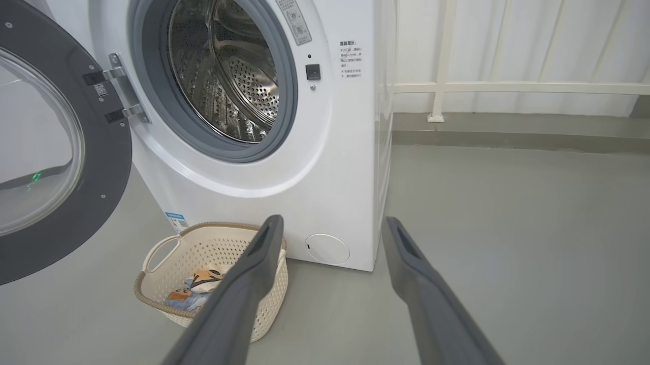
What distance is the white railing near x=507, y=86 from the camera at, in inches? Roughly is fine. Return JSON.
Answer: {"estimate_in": 39}
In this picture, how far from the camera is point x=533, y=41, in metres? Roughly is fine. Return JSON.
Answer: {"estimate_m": 0.90}
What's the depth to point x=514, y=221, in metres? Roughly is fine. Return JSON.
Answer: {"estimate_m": 0.67}
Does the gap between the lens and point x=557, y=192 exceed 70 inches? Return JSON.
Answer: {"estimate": false}
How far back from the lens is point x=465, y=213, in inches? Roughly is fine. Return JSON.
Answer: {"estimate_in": 29}
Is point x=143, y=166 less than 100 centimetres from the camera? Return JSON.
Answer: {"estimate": true}
